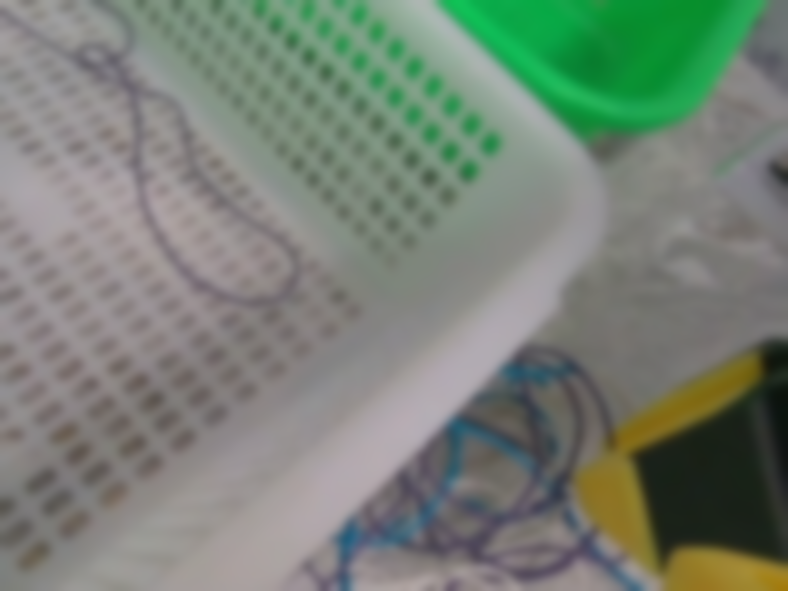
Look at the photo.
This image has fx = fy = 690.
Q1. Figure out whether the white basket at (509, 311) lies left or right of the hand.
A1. right

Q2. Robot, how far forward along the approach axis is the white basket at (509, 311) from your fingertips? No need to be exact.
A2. 4 in

